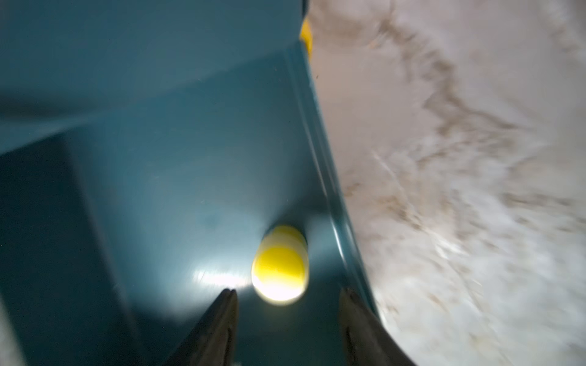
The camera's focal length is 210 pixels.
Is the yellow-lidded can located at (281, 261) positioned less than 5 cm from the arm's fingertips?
Yes.
